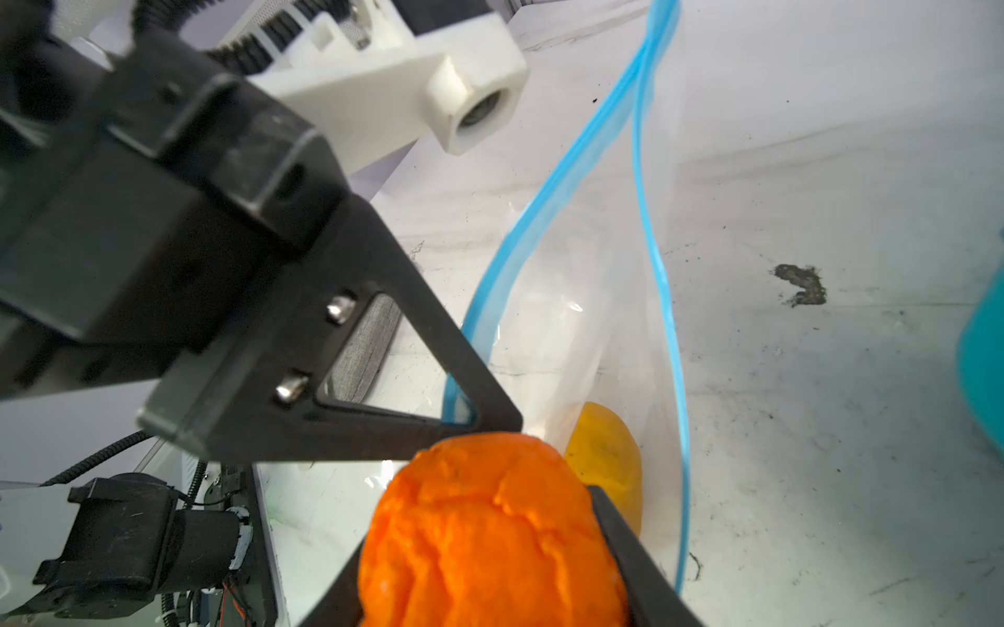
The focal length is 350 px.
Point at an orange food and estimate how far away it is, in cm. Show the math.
Pixel: (486, 547)
Edge pixels: (369, 530), (599, 530)
Span in pixels = 599 − 369 = 230 px
Actual span ≈ 4.4 cm
Depth = focal length × actual span / span in pixels = 350 × 4.4 / 230 = 6.7 cm
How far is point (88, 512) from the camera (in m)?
0.260
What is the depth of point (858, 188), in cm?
22.2
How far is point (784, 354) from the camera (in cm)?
20.6
